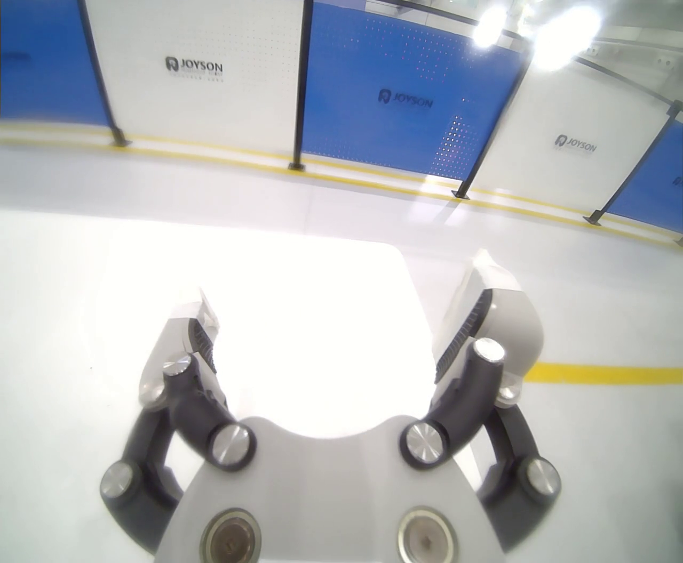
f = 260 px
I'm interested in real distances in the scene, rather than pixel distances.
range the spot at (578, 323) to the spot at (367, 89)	2.05 metres
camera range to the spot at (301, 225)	1.67 metres
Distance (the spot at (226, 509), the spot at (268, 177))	2.21 metres
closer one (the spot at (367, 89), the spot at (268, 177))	the spot at (367, 89)
